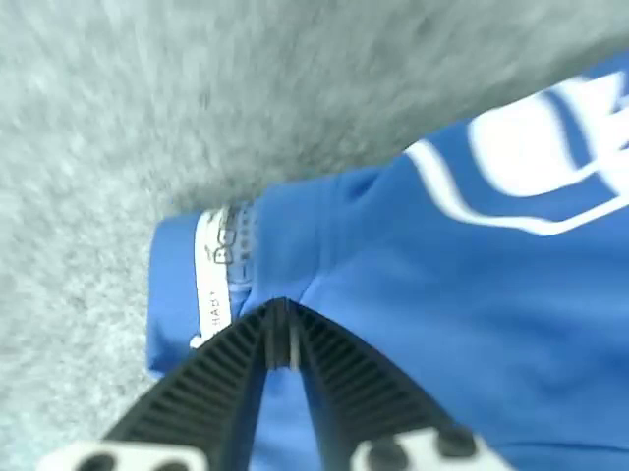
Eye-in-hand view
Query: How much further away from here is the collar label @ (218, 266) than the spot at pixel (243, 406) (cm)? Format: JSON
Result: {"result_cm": 4.4}
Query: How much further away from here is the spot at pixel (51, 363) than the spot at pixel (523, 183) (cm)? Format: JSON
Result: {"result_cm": 3.8}
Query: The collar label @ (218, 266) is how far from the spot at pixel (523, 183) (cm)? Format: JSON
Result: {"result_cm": 9.7}
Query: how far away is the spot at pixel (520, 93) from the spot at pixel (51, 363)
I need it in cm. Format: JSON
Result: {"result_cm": 19.4}
